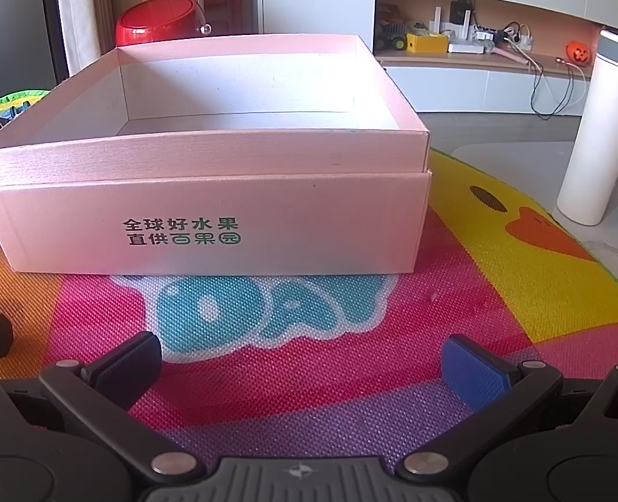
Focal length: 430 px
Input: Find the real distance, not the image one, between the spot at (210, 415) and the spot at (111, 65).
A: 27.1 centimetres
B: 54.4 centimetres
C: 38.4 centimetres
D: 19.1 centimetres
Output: A
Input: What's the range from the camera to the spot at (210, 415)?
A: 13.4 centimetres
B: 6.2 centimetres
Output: A
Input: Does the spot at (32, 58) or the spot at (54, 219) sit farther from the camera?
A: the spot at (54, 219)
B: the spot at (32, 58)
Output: B
